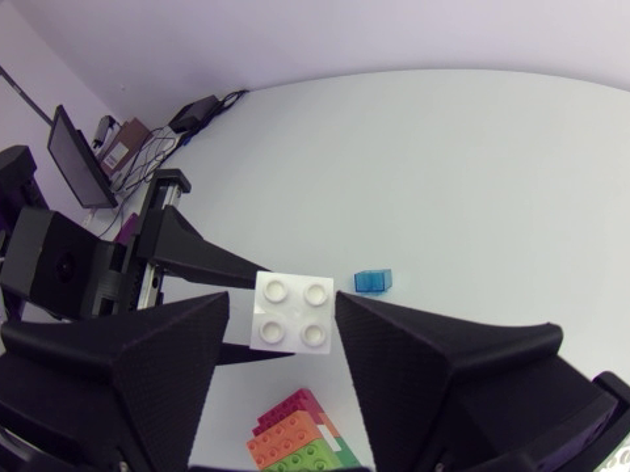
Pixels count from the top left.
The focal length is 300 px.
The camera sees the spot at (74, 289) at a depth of 11.0 centimeters.
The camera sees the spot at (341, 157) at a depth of 46.7 centimeters.
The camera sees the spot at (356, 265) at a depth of 34.8 centimeters.
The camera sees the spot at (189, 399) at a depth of 7.8 centimeters.
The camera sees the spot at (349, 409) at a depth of 25.5 centimeters.
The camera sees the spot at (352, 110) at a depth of 53.2 centimeters.
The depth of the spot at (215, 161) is 69.3 centimeters.
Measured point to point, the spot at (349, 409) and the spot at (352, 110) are 49.3 centimeters apart.
